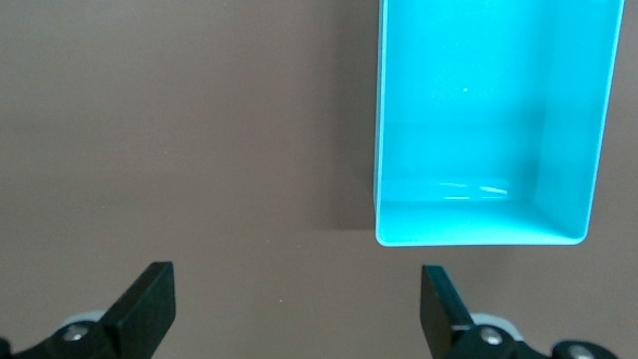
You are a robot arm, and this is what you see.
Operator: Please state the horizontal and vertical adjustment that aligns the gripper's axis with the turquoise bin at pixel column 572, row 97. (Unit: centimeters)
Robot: 29.8 cm to the right; 5.0 cm up
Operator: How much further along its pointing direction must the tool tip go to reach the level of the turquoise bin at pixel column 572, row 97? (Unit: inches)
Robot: roughly 13.0 in
